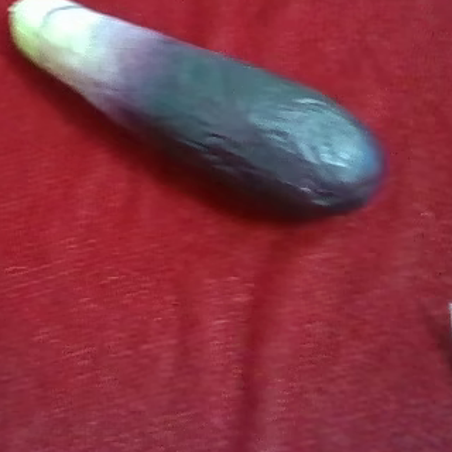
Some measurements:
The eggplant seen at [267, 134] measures 3.9 cm across.
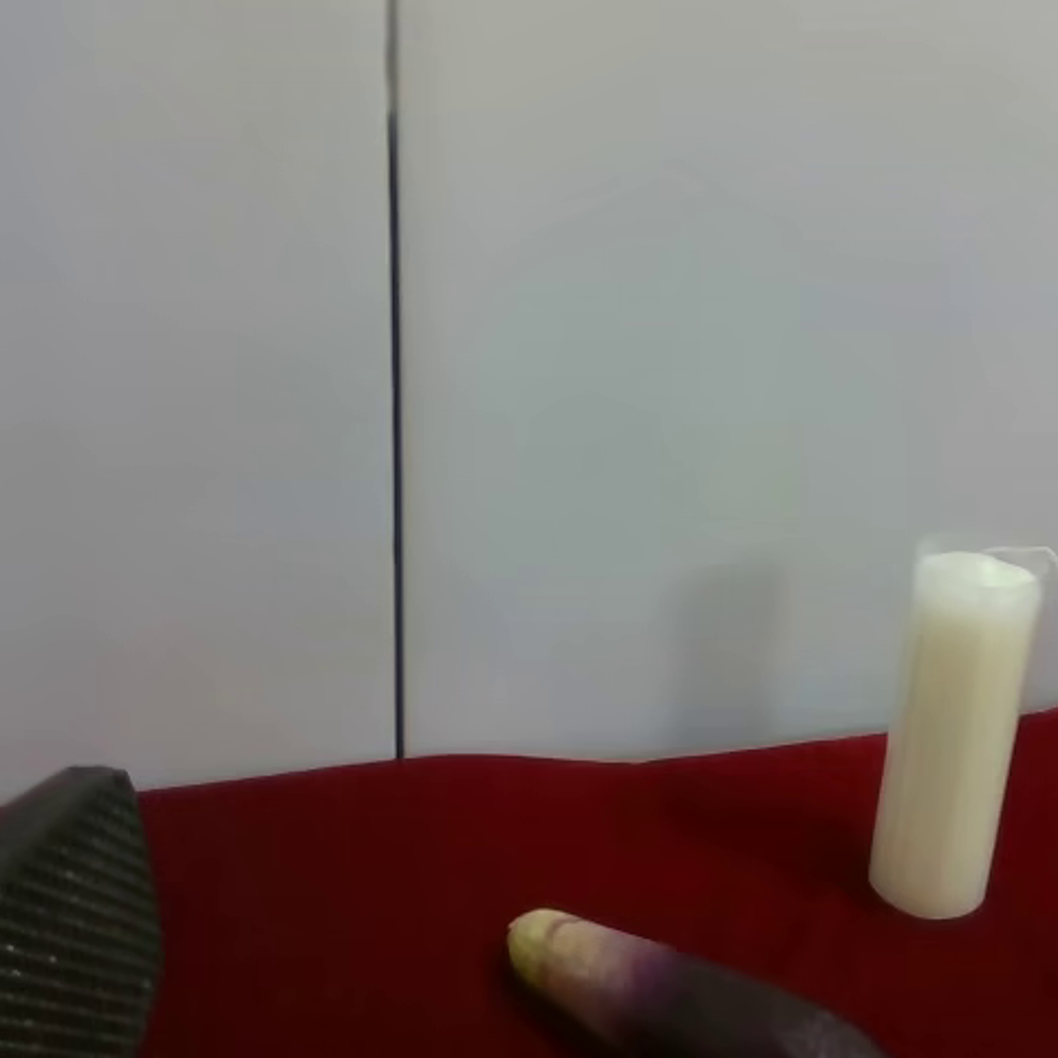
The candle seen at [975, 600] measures 4.6 cm across.
